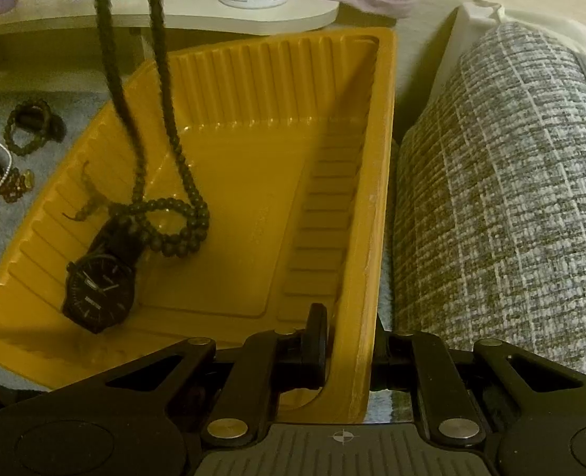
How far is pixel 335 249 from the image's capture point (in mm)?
223

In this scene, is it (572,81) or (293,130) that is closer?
(572,81)

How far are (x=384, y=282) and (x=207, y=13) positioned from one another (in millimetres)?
245

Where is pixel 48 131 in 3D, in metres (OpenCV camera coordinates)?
(-0.228, -0.093, 0.303)

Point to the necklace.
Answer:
(159, 214)

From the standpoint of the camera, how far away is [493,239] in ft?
0.581

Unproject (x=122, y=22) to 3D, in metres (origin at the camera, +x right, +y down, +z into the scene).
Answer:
(-0.153, -0.182, 0.282)

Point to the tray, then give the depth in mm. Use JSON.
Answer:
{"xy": [259, 109], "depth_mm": 304}

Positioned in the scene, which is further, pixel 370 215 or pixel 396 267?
pixel 396 267

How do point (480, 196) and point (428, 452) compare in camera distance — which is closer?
point (428, 452)

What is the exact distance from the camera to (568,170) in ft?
0.514

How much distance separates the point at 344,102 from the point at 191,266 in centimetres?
16.2

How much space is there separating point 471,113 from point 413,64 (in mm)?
224

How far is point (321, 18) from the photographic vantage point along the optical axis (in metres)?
0.285

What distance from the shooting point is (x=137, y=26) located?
0.926 feet

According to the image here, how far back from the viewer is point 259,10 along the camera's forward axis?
27.8 cm

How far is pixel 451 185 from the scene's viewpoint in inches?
8.39

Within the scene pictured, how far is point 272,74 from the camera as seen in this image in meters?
0.282

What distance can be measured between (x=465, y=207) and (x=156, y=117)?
0.239 metres
